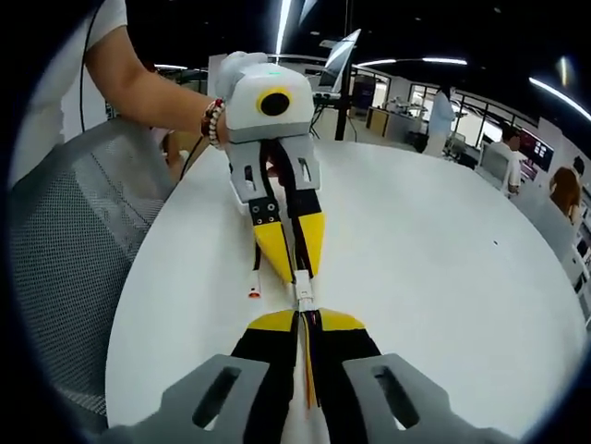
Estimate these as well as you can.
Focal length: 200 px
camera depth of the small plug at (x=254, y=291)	158mm
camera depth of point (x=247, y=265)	186mm
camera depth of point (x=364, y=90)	4568mm
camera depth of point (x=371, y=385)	43mm
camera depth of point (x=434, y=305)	157mm
